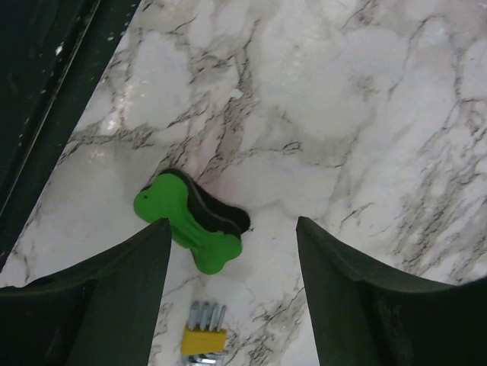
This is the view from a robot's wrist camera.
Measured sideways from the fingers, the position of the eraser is 3.2 cm left.
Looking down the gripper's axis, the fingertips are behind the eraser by 2.1 cm.
